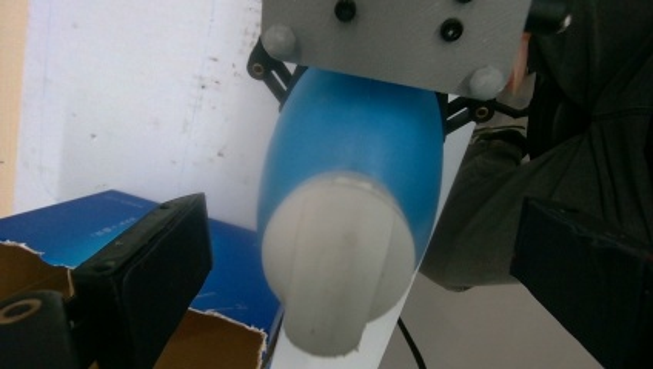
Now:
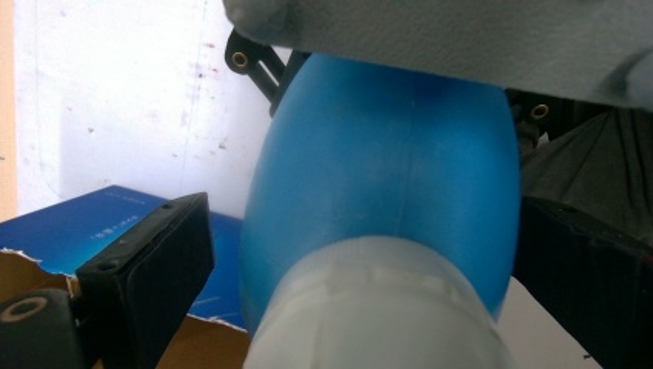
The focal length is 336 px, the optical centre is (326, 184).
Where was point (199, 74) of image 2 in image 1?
[202, 85]
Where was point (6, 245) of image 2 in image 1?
[9, 237]
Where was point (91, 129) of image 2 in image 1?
[94, 135]
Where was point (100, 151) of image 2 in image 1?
[101, 156]
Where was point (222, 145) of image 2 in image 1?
[221, 153]
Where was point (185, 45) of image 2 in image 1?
[190, 58]
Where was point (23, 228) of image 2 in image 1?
[25, 224]
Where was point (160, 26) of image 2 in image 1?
[167, 40]
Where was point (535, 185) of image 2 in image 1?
[517, 200]
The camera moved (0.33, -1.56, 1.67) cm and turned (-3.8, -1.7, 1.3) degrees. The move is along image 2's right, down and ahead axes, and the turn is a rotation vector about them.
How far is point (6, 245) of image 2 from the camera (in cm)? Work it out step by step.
Match in image 1: (9, 237)
Lens distortion: small
Corrected for the turn = (9, 237) rotated by (3.8, 1.7, -1.3) degrees = (31, 220)
Disparity in x = 31 - 6 = 25 px
Pixels from centre = 31 - 326 = -295 px
Depth = (focal length * move right - pixels from centre * move ahead) / disparity = (336 * 0.33 - (-295) * 1.67) / 25 = (110.88 - (-492.65)) / 25 = 603.53 / 25 = 24.1 cm
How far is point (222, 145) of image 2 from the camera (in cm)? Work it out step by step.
Match in image 1: (221, 153)
Lens distortion: small
Corrected for the turn = (221, 153) rotated by (3.8, 1.7, -1.3) degrees = (230, 133)
Disparity in y = 133 - 145 = -12 px
Pixels from centre = 133 - 184 = -51 px
Depth = (focal length * move down - pixels from centre * move ahead) / disparity = (336 * (-1.56) - (-51) * 1.67) / (-12) = (-524.16 - (-85.17)) / (-12) = -438.99 / (-12) = 36.6 cm
